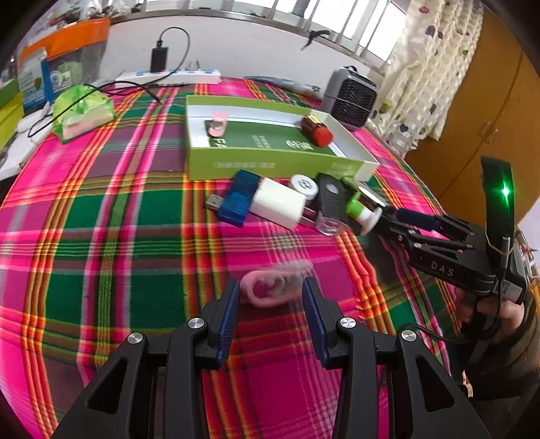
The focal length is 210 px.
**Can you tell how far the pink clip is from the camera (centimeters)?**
About 13.7 cm.

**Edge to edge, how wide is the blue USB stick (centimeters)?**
About 2.2 cm.

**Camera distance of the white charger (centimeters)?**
About 16.3 cm.

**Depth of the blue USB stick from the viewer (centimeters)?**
About 15.7 cm.

